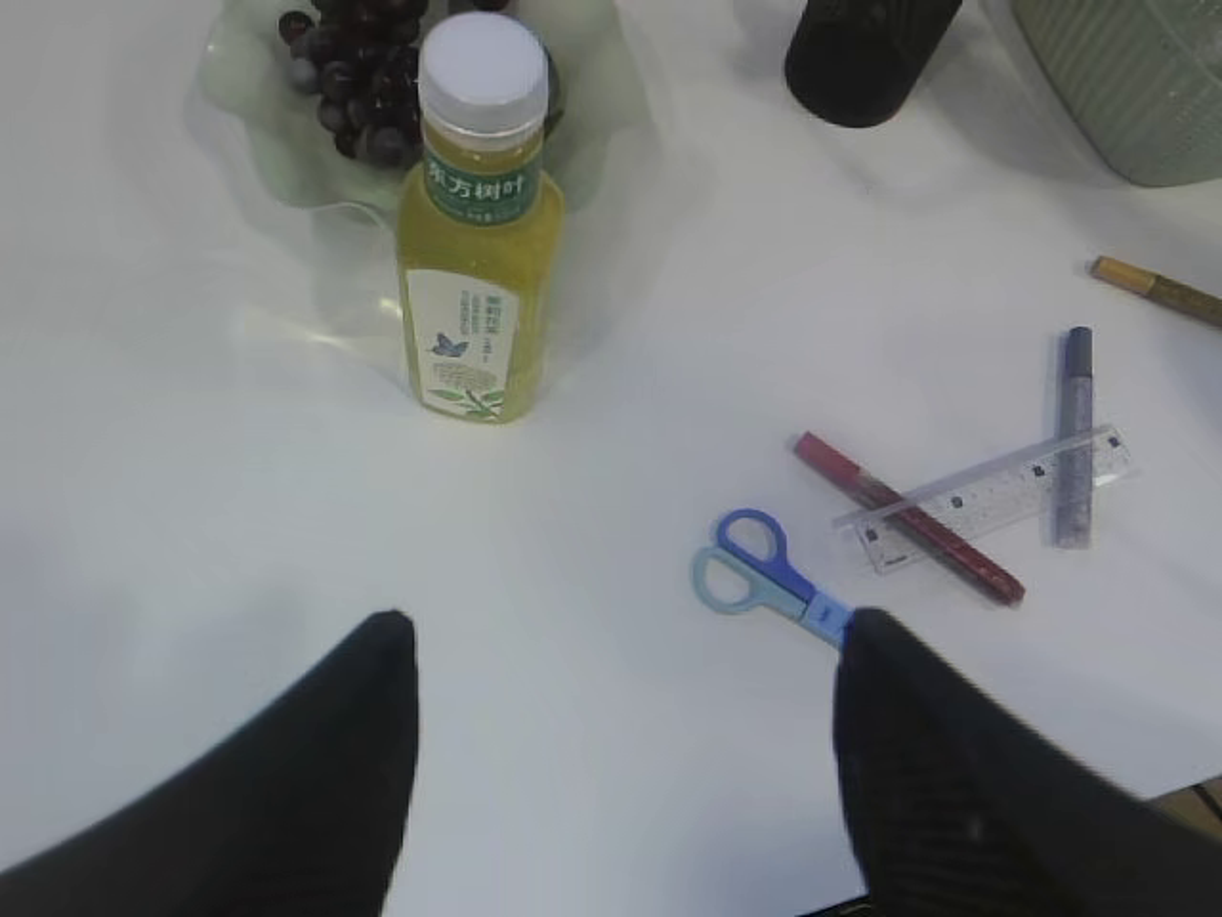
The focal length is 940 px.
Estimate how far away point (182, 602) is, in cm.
40.7
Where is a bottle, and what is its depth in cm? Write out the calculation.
Pixel: (482, 211)
Edge pixels: (402, 206), (559, 227)
Size in the image = sqrt((559 - 402)^2 + (227 - 206)^2) = 158 px
Real size ≈ 5.8 cm
Depth = focal length * real size / size in the image = 940 * 5.8 / 158 = 34.5 cm
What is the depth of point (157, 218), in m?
0.48
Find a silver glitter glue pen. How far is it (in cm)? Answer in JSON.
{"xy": [1075, 491], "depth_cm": 48.1}
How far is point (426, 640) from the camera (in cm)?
41.5
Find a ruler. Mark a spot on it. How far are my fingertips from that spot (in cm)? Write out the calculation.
Where the fingertips would meet: pixel (631, 672), depth ≈ 12.0 cm
Ruler: pixel (978, 501), depth ≈ 47.9 cm
Ahead = object depth - fingertip depth = 47.9 - 12.0 = 35.9 cm
Right of the fingertips ≈ 18.3 cm
Down from the fingertips ≈ 0.7 cm
Total distance = sqrt(ahead^2 + right^2 + down^2) = sqrt(35.9^2 + 18.3^2 + 0.7^2) = 40.3 cm
